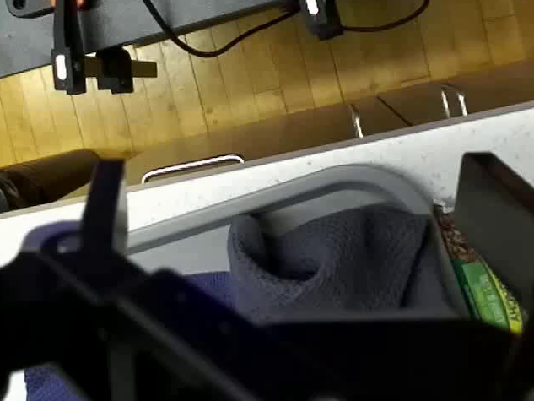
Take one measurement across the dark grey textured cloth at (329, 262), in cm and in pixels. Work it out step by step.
Actual size ≈ 13.4 cm
Endpoints: (230, 271), (435, 254)
Size in pixels = √((435 - 230)² + (271 - 254)²) = 206 px
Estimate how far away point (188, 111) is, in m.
1.360
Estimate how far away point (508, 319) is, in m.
0.401
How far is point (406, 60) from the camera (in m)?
1.233
